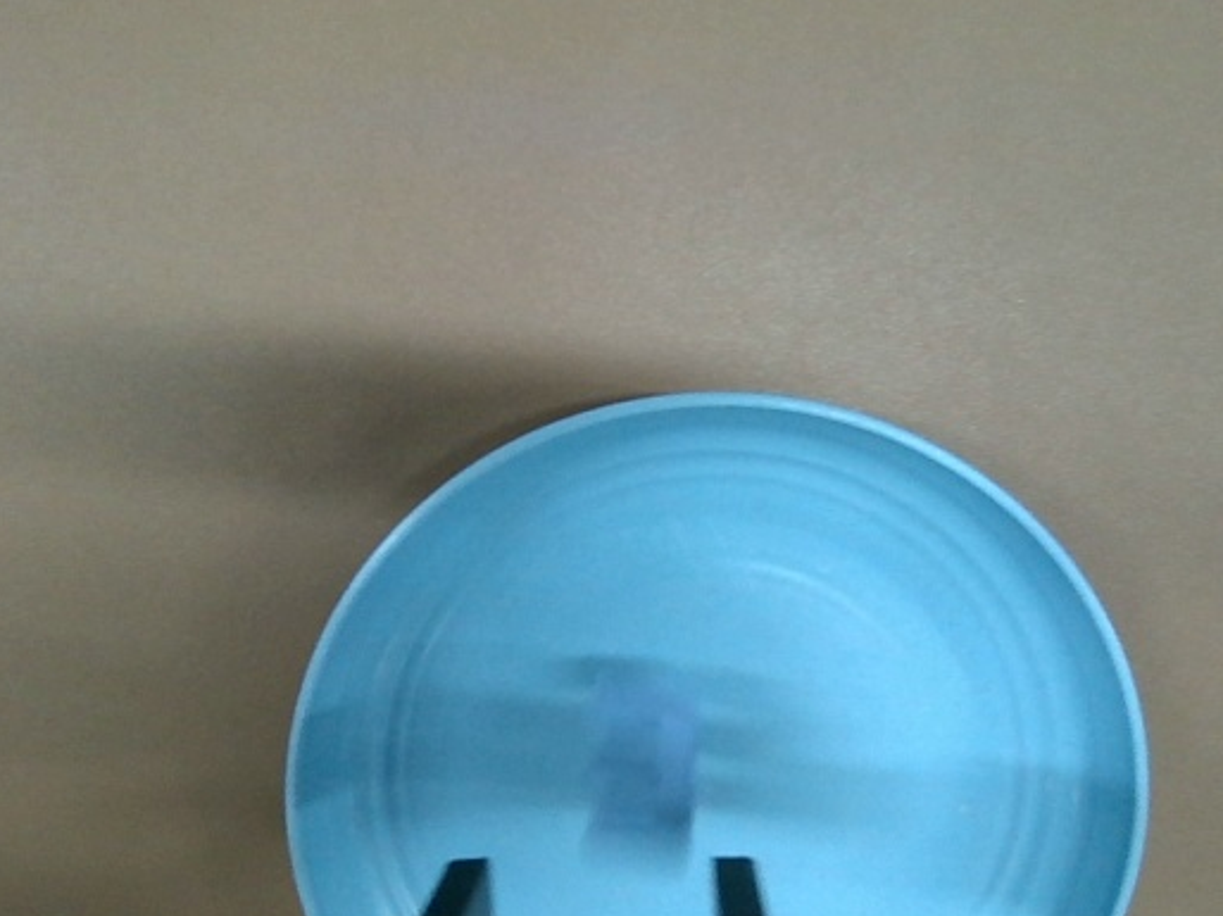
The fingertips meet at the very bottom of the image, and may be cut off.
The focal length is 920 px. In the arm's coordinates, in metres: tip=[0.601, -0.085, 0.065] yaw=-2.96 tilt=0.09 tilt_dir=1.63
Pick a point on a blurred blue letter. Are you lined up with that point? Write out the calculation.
Blurred blue letter: pixel (641, 757)
Where the gripper would land: (618, 757)
Gap right in the picture ≈ 0.005 m
Gap up in the picture ≈ -0.001 m
Picture right, in the arm's axes = (cos(yaw), sin(yaw)) = (cos(-2.96), sin(-2.96)) = (-0.984, -0.181)
Picture up, in the arm's axes = (-sin(yaw), cos(yaw)) = (0.181, -0.984)
Move = gap right * picture right + gap up * picture up = 0.005 * (-0.984, -0.181) + (-0.001) * (0.181, -0.984) = (-0.005, 0.000) m
Target = tip + move = (0.601, -0.085) + (-0.005, 0.000) = (0.596, -0.085) m
Length of the move = sqrt((-0.005)^2 + 0.000^2) = 0.005 m
Lined up (within 0.02 m)? 0.005 < 0.02, so yes
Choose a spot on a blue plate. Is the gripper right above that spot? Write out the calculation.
Blue plate: pixel (893, 710)
Where the gripper would land: (618, 757)
Gap right in the picture ≈ 0.067 m
Gap up in the picture ≈ 0.010 m
Picture right, in the arm's axes = (cos(yaw), sin(yaw)) = (cos(-2.96), sin(-2.96)) = (-0.984, -0.181)
Picture up, in the arm's axes = (-sin(yaw), cos(yaw)) = (0.181, -0.984)
Move = gap right * picture right + gap up * picture up = 0.067 * (-0.984, -0.181) + 0.010 * (0.181, -0.984) = (-0.064, -0.022) m
Target = tip + move = (0.601, -0.085) + (-0.064, -0.022) = (0.537, -0.107) m
Length of the move = sqrt((-0.064)^2 + (-0.022)^2) = 0.068 m
Lined up (within 0.02 m)? 0.068 >= 0.02, so no
